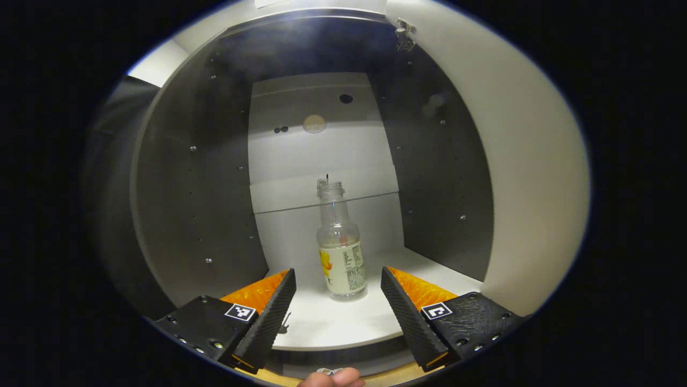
From the viewpoint of this photo, the spot at pixel <332, 231> is 25.5cm away.
Taking depth into account, the spot at pixel <400, 210> and the spot at pixel <402, 230> are 6.4cm apart.
From the look of it, the spot at pixel <277, 158> is 40.6cm from the camera.
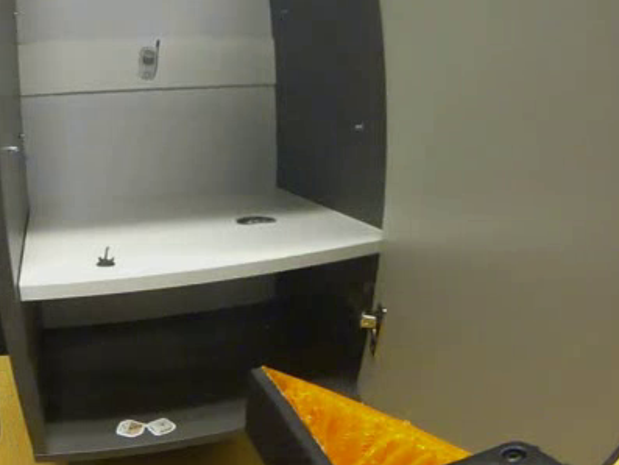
From the viewpoint of this photo, the spot at pixel <150, 189> is 56.5cm away.
Taking depth into account, the spot at pixel <374, 369> and the spot at pixel <360, 369> are 2.4cm apart.
From the look of it, the spot at pixel <44, 10> is 42.3cm from the camera.
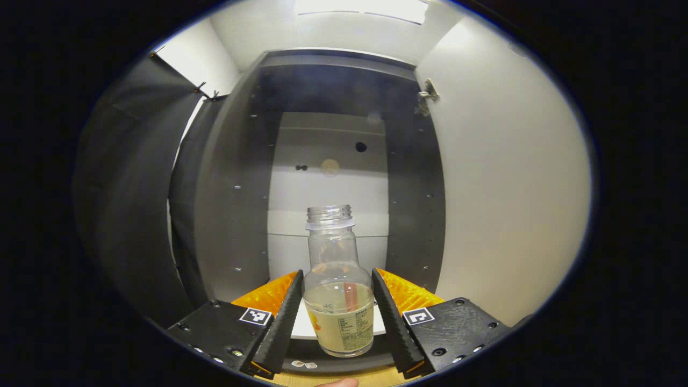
From the viewpoint of this photo, the spot at pixel <331, 279> is 10.3cm away.
Taking depth into account, the bottle @ <337, 300> and the spot at pixel <285, 307> are 3.5cm apart.
From the look of it, the spot at pixel <300, 281> is 12.7cm from the camera.
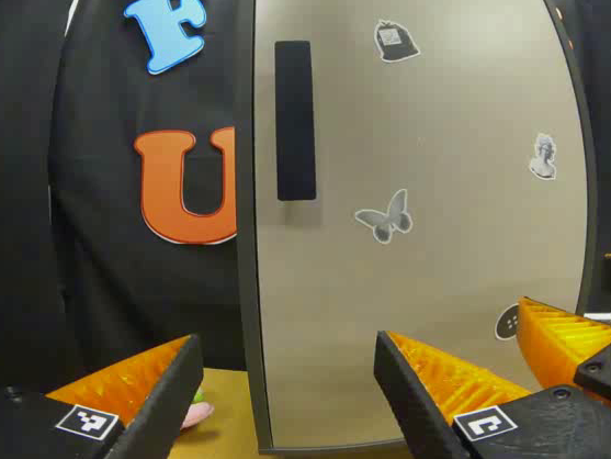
From the viewpoint of this photo, the spot at pixel <327, 235> is 30.0cm away.
Taking depth into account, the spot at pixel <151, 398> and the spot at pixel <183, 237> are 81.6cm apart.
From the look of it, the spot at pixel <188, 105> is 86.2cm from the camera.
